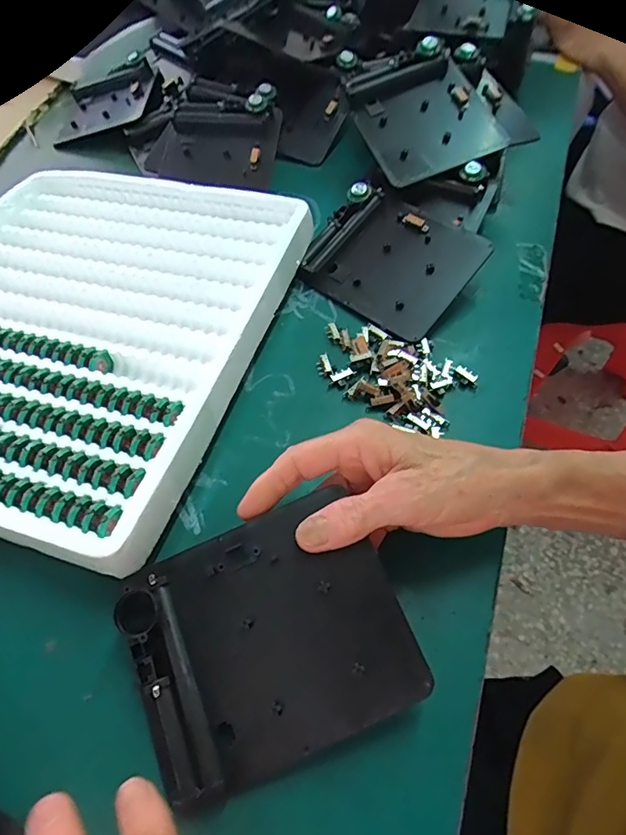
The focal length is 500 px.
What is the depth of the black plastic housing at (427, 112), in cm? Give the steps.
Endpoints: (367, 146), (485, 99)
Real size ≈ 11.2 cm
Size in the image = sqrt((485 - 367)^2 + (146 - 99)^2) = 127 px
Depth = focal length * real size / size in the image = 500 * 11.2 / 127 = 44.1 cm
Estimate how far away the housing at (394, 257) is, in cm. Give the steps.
Endpoints: (328, 223), (455, 297)
Real size ≈ 12.0 cm
Size in the image = sqrt((455 - 328)^2 + (297 - 223)^2) = 147 px
Depth = focal length * real size / size in the image = 500 * 12.0 / 147 = 40.8 cm
